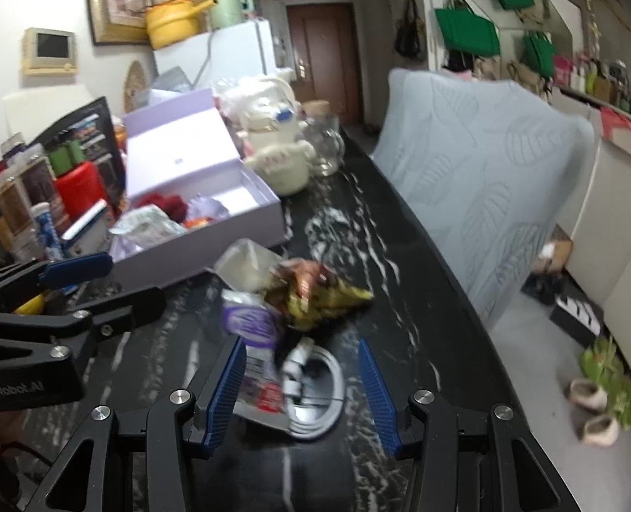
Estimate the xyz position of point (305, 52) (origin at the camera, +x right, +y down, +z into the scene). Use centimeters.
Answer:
(-10.2, -277.9, 309.7)

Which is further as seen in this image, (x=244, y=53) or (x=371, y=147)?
(x=371, y=147)

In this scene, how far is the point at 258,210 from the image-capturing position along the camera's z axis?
31.7cm

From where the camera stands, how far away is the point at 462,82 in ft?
1.402

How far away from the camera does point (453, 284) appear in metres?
0.271

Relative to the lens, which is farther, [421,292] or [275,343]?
[421,292]

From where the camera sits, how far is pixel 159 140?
497mm

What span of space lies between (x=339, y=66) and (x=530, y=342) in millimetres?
3826

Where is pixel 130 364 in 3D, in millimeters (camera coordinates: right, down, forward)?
(-183, 107, 219)

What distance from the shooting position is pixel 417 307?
0.252 m

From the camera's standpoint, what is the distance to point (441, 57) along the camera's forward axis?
1.418m

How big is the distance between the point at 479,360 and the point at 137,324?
0.809ft

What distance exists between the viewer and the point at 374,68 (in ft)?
9.568

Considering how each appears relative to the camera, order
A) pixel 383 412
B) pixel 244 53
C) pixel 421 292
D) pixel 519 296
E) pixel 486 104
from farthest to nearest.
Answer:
pixel 519 296, pixel 244 53, pixel 486 104, pixel 421 292, pixel 383 412

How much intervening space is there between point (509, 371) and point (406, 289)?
988 mm

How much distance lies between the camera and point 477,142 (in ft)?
1.263

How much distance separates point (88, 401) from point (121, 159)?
51.1 cm

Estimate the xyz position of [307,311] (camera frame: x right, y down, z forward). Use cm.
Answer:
(-0.5, 3.9, 19.5)

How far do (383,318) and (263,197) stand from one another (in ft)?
0.785

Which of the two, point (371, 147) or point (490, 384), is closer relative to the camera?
point (490, 384)

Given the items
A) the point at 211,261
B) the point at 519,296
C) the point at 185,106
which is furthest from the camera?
the point at 519,296

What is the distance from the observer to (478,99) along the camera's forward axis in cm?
38.8

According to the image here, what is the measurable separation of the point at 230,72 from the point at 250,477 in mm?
1251
